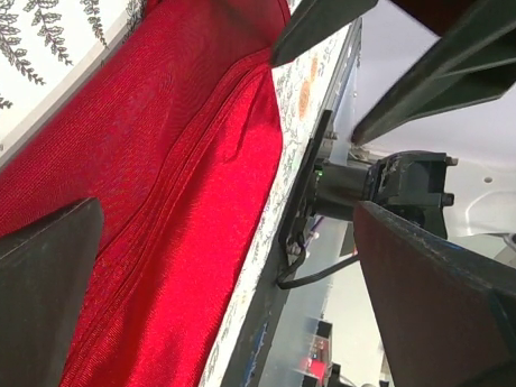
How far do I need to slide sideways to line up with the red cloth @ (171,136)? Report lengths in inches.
left by 0.9
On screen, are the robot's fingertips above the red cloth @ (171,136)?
no
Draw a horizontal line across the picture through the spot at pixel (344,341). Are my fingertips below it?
no
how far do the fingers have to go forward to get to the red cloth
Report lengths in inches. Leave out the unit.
1.8
